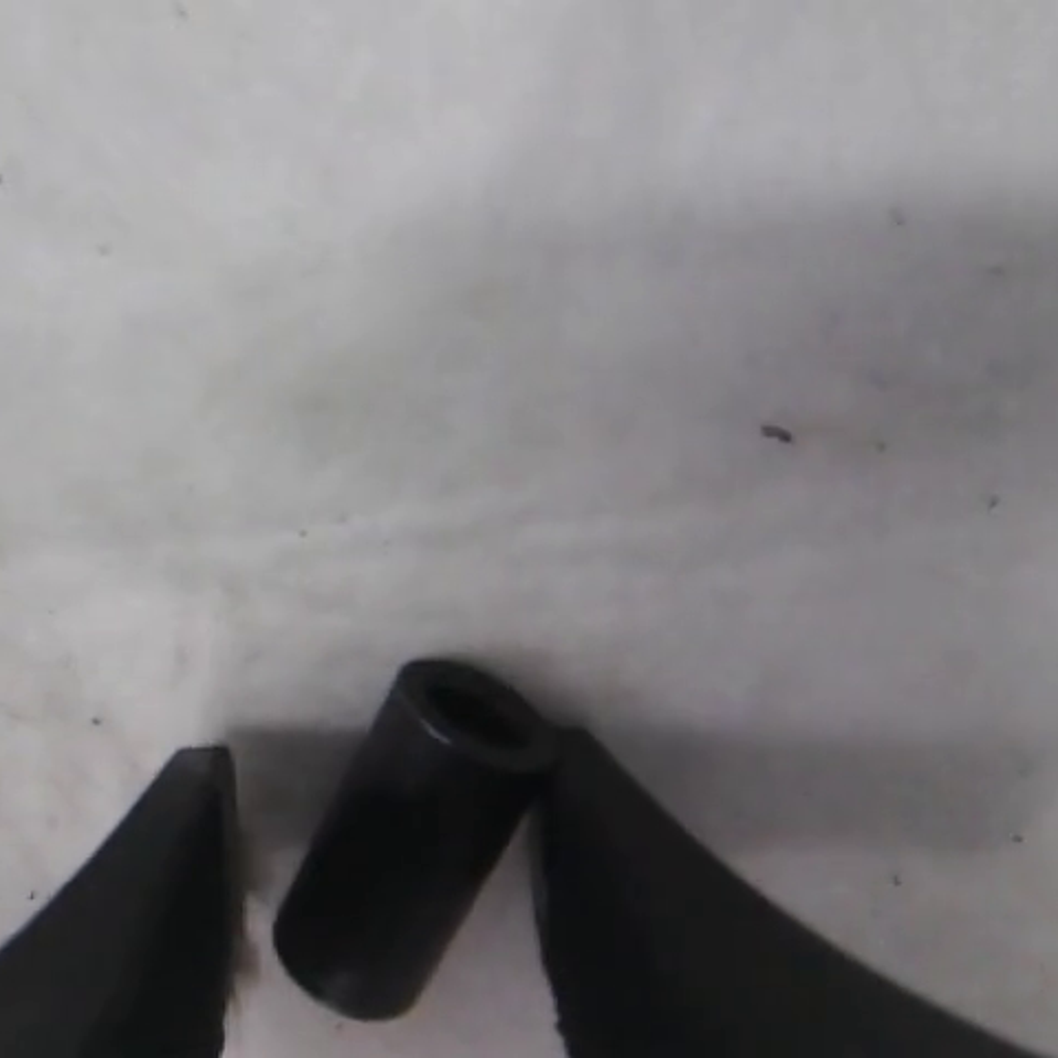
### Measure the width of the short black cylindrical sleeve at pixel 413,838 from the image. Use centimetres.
1.8 cm

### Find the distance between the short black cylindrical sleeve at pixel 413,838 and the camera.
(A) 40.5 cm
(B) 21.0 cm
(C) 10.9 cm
(C)

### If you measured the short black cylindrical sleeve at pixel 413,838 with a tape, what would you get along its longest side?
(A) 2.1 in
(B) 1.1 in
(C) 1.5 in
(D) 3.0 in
(C)

